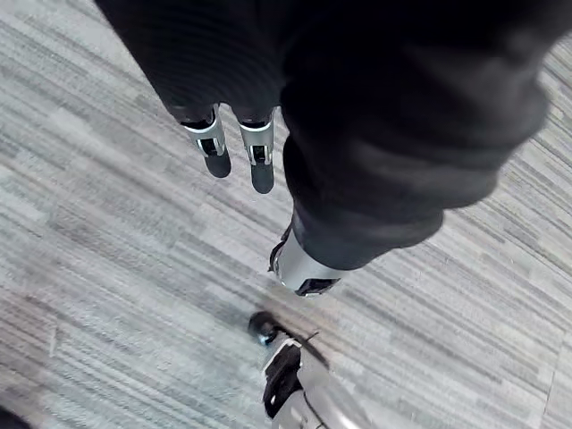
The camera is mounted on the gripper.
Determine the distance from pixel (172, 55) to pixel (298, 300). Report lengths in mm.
626 mm

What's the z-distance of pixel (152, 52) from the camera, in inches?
2.7 in

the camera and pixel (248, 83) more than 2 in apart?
yes

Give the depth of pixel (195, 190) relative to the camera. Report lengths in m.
0.637 m

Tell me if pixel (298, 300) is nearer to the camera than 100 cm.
yes

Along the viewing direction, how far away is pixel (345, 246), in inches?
3.8 in

